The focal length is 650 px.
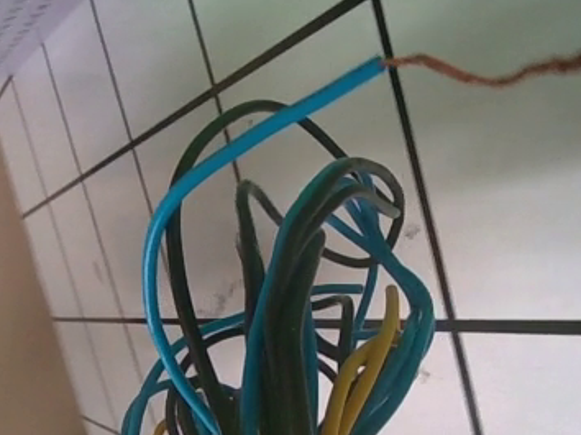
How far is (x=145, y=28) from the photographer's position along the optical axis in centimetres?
31.2

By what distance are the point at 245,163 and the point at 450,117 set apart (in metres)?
0.108

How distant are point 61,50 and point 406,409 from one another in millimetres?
312

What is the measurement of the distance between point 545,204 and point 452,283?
40 millimetres

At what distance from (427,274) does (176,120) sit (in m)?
0.159

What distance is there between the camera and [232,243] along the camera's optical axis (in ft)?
0.951

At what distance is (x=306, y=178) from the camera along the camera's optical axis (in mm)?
235

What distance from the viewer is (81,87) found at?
1.311 feet

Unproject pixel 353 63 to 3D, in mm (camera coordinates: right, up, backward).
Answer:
(19, 46, -203)

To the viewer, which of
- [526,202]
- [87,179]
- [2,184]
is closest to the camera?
[526,202]

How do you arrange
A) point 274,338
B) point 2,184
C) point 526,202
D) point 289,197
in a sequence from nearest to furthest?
point 274,338, point 526,202, point 289,197, point 2,184

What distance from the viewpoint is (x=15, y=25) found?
1.195 feet

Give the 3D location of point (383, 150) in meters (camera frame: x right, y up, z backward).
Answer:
(0.028, 0.020, -0.201)

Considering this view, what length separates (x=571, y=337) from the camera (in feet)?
0.524

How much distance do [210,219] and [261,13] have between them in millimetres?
102

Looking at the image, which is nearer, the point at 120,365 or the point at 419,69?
the point at 419,69

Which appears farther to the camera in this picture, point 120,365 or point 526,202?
point 120,365

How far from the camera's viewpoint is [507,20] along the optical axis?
0.518 ft

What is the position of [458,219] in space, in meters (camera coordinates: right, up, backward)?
(0.047, -0.001, -0.182)

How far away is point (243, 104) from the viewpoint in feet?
0.803

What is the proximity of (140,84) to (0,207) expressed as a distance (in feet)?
1.316

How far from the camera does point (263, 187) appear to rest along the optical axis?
0.852 ft

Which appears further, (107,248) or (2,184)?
(2,184)
